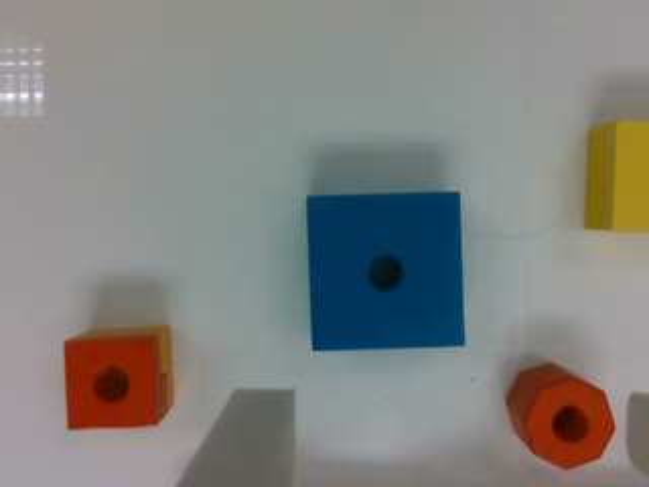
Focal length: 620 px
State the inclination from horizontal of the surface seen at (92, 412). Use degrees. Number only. 1
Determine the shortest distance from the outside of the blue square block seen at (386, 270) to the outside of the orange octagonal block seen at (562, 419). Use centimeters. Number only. 3.9
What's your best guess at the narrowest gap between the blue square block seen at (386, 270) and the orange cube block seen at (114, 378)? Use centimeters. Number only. 7.0
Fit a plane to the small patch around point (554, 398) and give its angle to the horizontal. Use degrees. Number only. 1
